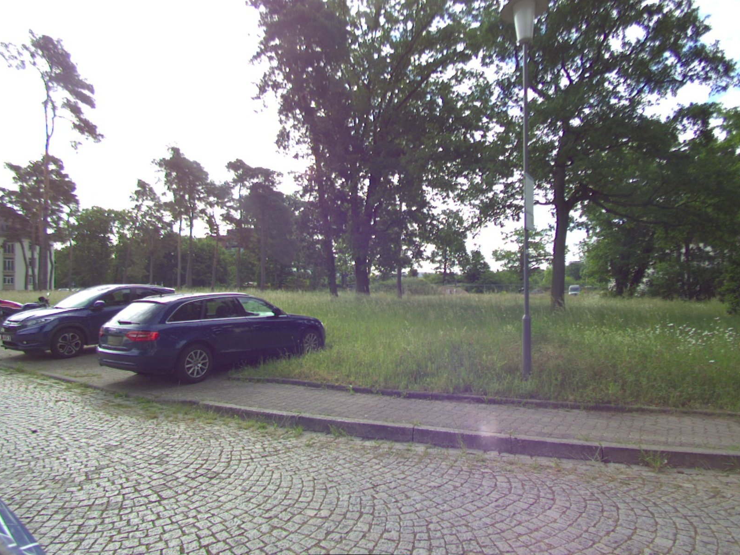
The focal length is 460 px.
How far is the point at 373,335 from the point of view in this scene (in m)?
9.09

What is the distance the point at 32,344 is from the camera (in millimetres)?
9615

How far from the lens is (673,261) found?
4326 cm

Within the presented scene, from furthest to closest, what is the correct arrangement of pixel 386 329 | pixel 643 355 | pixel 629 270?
pixel 629 270 > pixel 386 329 > pixel 643 355

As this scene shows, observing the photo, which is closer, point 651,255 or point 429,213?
point 429,213

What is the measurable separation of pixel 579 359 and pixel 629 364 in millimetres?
635

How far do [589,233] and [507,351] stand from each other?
47023mm

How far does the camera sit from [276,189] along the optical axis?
67051 mm

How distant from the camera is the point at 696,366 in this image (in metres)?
6.16

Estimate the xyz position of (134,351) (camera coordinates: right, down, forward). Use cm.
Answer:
(-361, 110, 696)

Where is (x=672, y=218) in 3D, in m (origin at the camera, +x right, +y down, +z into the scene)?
(15.48, -2.93, 24.10)

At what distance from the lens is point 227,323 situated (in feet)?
26.2

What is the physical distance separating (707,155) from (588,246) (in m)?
23.3

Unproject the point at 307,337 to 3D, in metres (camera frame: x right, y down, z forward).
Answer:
(-1.31, 1.22, 9.62)

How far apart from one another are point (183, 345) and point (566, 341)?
20.3 ft

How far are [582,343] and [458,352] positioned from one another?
6.35 feet

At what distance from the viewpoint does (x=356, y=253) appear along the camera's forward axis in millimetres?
32742

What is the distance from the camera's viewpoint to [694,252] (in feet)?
130

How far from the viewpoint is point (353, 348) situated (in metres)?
8.77

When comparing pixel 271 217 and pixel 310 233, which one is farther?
pixel 271 217

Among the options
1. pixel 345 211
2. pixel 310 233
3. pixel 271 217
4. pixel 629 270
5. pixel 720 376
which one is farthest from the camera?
pixel 271 217

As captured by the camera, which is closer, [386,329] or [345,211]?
[386,329]

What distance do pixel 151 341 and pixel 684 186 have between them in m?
21.1
